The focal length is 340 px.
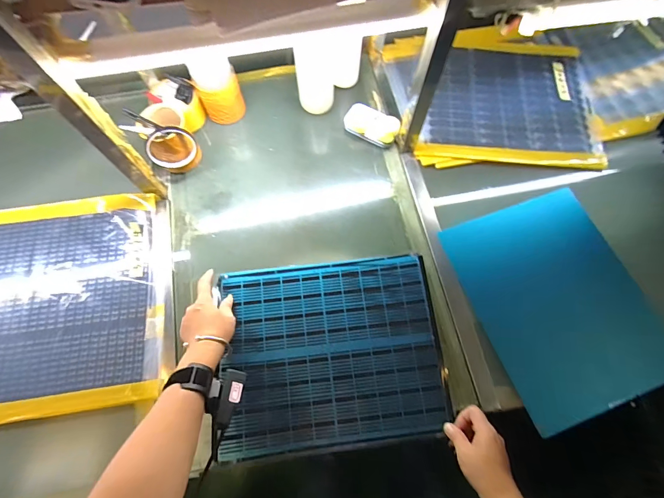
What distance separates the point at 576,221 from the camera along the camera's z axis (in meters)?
0.64

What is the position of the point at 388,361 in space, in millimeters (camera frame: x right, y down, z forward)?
(93, 186, 552)

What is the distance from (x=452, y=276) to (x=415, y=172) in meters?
0.22

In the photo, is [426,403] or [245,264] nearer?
[426,403]

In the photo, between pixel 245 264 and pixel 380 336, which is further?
pixel 245 264

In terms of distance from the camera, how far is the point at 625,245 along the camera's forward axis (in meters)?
0.72

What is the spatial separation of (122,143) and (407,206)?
0.48 m

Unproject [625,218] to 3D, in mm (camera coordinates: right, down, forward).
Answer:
(621, -65, 708)

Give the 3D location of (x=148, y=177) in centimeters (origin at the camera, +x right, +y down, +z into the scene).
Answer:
(-31.3, -12.3, 57.4)

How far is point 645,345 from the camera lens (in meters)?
0.54

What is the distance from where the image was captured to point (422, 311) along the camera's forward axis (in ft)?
1.85

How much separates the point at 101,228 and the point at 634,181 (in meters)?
1.04

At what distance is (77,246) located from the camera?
59.9 centimetres

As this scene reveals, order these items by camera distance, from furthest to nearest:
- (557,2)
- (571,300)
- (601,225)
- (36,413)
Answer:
(601,225), (571,300), (36,413), (557,2)

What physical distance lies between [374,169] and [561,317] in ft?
1.59

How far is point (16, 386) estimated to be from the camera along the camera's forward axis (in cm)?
51.7

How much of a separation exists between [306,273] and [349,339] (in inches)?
5.37

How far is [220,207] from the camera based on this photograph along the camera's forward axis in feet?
2.13

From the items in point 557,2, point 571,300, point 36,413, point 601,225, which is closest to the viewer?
point 557,2

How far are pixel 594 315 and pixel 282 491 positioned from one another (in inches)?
36.84

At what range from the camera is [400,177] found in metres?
0.66

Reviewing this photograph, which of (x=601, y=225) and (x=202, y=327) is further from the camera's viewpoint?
(x=601, y=225)

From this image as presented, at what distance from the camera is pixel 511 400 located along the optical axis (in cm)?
52.9
